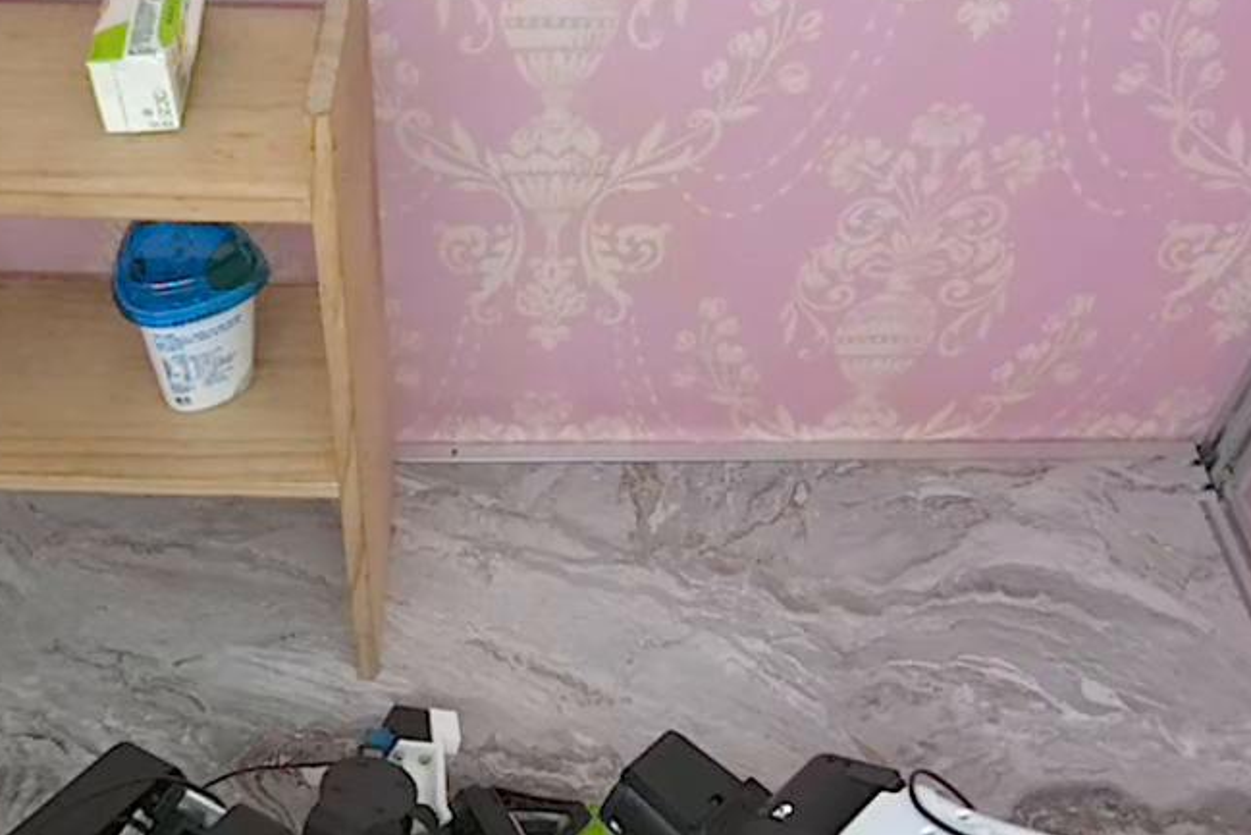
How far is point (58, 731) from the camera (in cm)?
105.6
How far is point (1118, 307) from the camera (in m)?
1.14
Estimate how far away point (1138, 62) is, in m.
0.98
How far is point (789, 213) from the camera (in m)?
1.07
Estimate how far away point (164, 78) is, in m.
0.76
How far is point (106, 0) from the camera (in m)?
0.80
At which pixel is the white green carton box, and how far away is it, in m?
(139, 49), 0.763 m
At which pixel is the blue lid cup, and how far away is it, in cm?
(189, 286), 88.9 cm
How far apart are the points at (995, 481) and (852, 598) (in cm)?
19.5
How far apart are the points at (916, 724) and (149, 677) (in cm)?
57.6
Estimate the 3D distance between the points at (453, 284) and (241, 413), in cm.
24.7
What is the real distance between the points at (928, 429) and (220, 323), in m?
0.67
